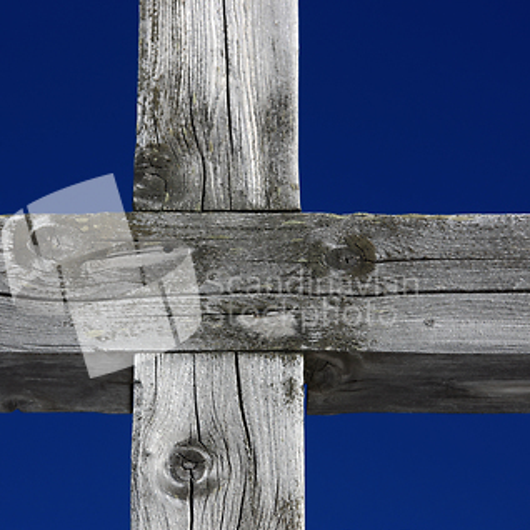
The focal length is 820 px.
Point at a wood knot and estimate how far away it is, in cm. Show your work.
Position in the image: (185, 470)
Edge pixels: (155, 469), (217, 477)
Size in pixels = sqrt((217 - 155)^2 + (477 - 469)^2) = 63 px
Physical size ≈ 5.6 cm
Distance = focal length * physical size / size in pixels = 820 * 5.6 / 63 = 72.9 cm
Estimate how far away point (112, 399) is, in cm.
81.5
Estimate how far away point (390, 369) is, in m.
0.787
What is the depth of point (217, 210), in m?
0.759
